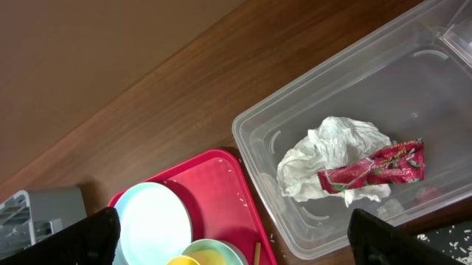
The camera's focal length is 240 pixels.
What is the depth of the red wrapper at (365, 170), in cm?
30.1
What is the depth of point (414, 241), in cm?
6.7
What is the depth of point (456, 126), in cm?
30.7
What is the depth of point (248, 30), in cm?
45.2
